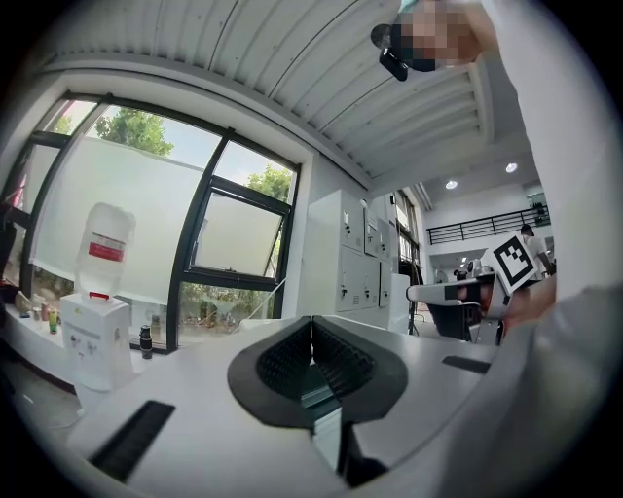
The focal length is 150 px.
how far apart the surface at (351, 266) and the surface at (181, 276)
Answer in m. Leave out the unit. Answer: 1.276
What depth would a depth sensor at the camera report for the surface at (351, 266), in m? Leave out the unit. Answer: 1.028
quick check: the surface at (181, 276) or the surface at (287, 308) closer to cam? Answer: surface at (181, 276)
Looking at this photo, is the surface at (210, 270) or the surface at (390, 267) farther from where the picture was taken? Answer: surface at (390, 267)
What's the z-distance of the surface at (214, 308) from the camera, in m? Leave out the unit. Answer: 1.104
